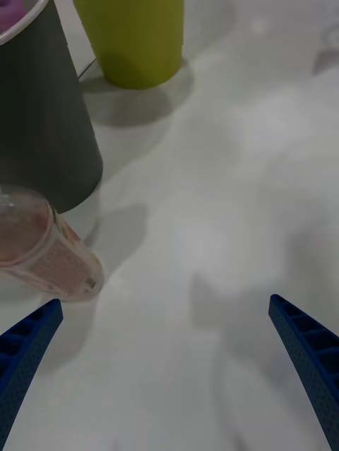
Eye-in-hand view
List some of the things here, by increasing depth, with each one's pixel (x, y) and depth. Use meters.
1. clear pink plastic bottle: [38, 248], 0.213 m
2. dark gray cup: [48, 144], 0.290 m
3. yellow-green cup: [135, 44], 0.425 m

